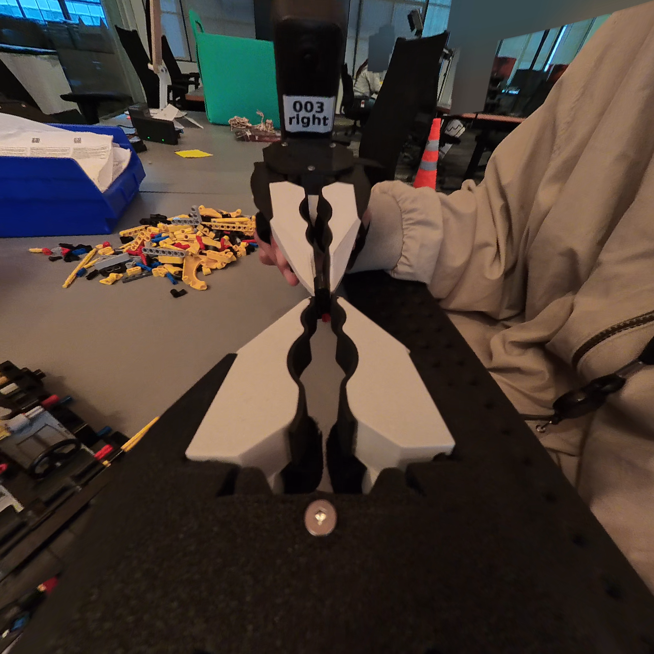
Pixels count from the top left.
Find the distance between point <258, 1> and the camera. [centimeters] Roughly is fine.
435 cm.

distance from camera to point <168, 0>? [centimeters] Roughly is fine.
486 cm.

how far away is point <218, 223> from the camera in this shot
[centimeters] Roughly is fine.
41 cm.

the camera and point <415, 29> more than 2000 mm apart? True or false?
True.

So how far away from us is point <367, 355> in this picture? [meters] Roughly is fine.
0.09 m.

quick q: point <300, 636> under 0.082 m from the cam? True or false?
True.

